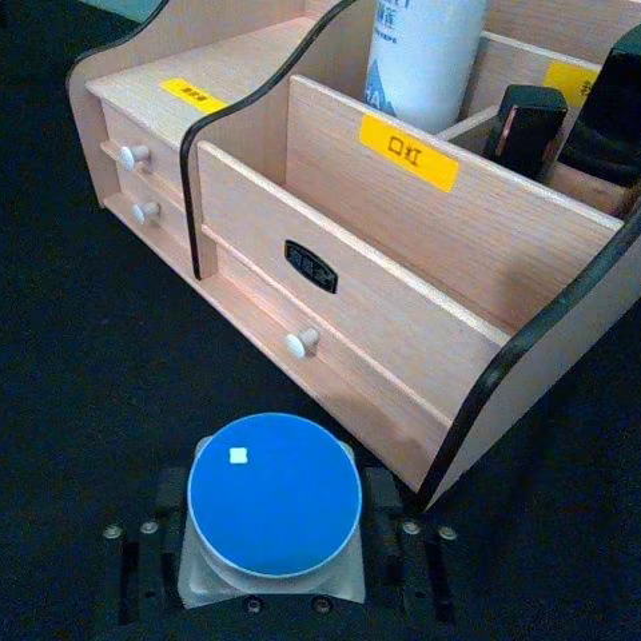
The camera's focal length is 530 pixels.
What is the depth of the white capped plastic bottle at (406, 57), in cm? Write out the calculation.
Actual size ~ 4.4 cm
Edge pixels: (369, 52), (472, 68)
Apparent size = sqrt((472 - 369)**2 + (68 - 52)**2) = 104 px
Distance = focal length * actual size / apparent size = 530 * 4.4 / 104 = 22.4 cm
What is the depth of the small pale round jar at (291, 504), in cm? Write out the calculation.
Actual size ~ 4.7 cm
Edge pixels: (190, 504), (361, 504)
Apparent size = 361 - 190 = 171 px
Distance = focal length * actual size / apparent size = 530 * 4.7 / 171 = 14.6 cm
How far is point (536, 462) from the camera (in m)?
0.23
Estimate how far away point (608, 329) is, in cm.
27.1
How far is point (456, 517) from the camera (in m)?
0.21
